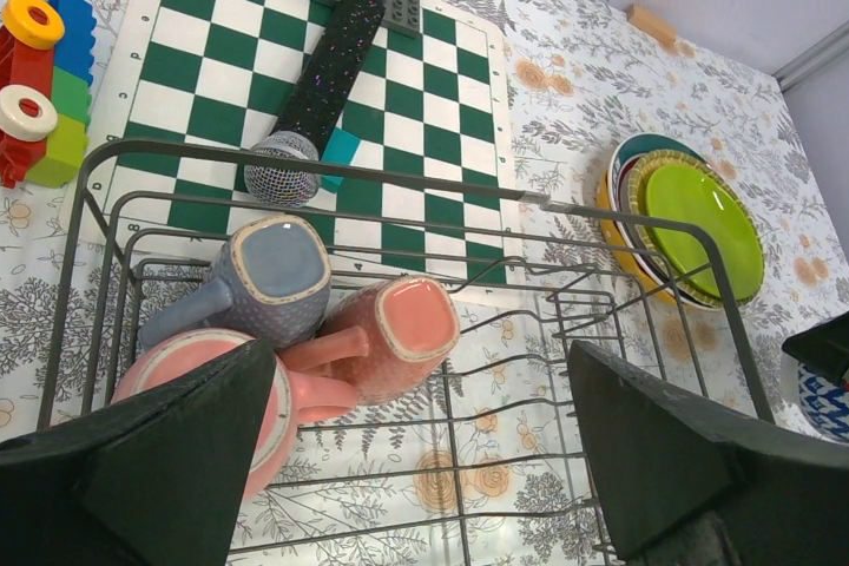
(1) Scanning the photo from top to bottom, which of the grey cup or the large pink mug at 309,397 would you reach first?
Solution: The grey cup.
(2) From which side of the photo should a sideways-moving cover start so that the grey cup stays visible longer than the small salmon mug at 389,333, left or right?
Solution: Right.
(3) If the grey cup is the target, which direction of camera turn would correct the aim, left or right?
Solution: Left.
